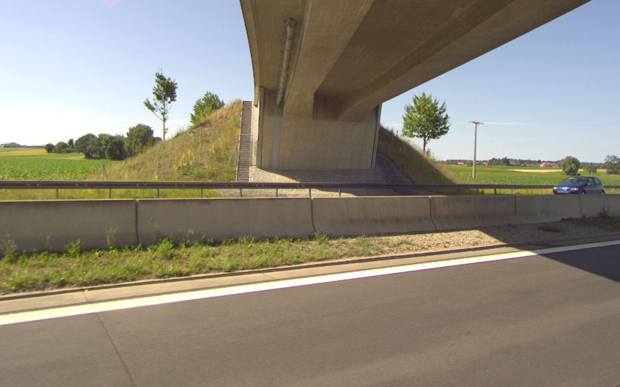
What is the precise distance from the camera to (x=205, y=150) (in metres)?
31.9

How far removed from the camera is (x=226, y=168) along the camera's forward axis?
30.2 m

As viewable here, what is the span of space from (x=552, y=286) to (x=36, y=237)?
7242 mm

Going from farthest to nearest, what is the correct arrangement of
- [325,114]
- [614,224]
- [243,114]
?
[243,114]
[325,114]
[614,224]

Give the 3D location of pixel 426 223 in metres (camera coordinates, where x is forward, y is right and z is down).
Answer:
(10.89, 2.77, 0.68)

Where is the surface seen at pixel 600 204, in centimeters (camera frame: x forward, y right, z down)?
(1608, 992, 32)

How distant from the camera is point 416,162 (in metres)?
40.1

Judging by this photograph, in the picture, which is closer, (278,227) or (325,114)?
(278,227)

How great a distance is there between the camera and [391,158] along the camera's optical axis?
38.9m

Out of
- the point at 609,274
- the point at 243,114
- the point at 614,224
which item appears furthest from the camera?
the point at 243,114

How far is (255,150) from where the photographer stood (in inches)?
1208

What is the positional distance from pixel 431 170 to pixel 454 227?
29.8 meters

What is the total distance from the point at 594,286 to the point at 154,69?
116 ft

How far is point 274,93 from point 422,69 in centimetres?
1000

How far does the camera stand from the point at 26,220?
6.22 m

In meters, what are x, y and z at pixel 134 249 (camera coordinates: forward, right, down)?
(6.78, -2.73, 0.84)

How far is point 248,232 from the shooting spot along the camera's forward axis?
8.19m

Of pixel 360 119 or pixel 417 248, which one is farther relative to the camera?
pixel 360 119

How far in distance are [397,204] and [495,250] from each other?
7.80 feet

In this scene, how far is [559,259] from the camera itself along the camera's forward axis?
26.9 ft

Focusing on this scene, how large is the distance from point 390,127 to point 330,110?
12114 mm

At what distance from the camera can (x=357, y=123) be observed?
1375 inches

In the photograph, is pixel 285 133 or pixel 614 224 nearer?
pixel 614 224
